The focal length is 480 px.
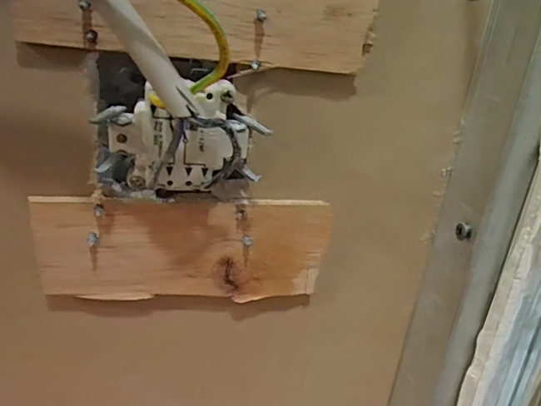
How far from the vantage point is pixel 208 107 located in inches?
6.69

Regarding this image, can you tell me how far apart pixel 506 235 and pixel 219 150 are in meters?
0.126

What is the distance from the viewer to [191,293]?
21.2 centimetres

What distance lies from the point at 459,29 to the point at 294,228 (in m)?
0.106

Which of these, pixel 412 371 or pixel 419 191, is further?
pixel 412 371

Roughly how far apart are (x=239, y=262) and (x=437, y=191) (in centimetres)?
9.7

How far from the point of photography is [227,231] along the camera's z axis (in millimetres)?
204

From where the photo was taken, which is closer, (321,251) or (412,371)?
(321,251)

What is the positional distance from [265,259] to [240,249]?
0.041ft

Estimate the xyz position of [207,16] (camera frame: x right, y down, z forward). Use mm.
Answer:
(-18, -53, 134)

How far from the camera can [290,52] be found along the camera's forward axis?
0.579 feet

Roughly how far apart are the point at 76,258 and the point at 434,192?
160 millimetres

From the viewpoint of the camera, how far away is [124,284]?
204 millimetres

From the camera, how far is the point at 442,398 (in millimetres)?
240

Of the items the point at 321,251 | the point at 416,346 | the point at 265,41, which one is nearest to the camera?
the point at 265,41

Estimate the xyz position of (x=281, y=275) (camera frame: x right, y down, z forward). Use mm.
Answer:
(5, 33, 217)

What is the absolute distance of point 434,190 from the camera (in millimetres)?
220

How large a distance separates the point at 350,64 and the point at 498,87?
0.059m

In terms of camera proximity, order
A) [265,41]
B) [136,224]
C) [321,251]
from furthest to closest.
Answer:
[321,251], [136,224], [265,41]

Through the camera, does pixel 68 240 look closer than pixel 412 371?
Yes

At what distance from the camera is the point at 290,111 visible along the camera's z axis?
0.191 meters

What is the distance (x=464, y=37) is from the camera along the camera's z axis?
7.59 inches

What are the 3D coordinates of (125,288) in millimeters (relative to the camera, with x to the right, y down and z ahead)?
(-62, 37, 205)
